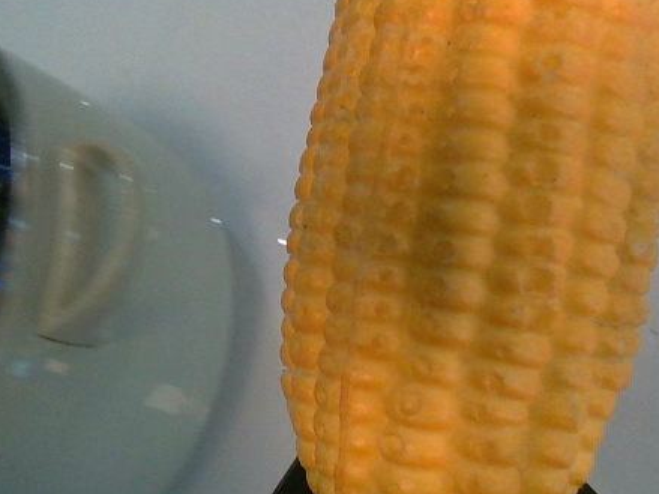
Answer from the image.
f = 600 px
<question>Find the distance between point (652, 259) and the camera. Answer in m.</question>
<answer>0.071 metres</answer>
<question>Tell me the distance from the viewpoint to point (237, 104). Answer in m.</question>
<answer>0.396 metres</answer>
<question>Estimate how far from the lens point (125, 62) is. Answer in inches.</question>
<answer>18.6 inches</answer>
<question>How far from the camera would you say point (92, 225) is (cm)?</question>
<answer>21.6 centimetres</answer>
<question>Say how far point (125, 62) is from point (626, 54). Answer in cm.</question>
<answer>46.0 centimetres</answer>
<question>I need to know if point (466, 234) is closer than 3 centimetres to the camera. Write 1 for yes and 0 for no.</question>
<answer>0</answer>
